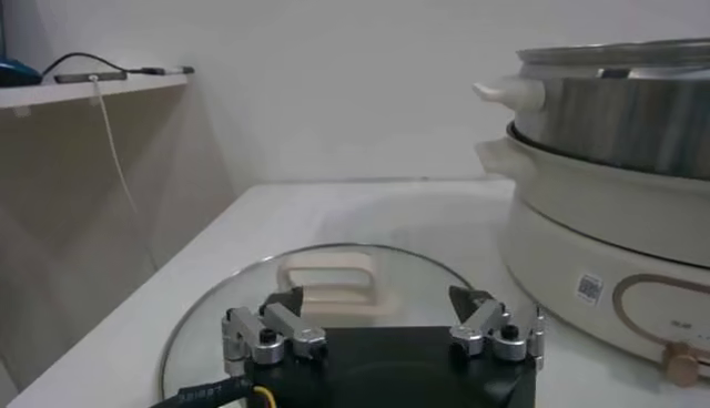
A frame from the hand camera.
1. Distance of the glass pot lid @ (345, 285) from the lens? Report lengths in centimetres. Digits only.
31.0
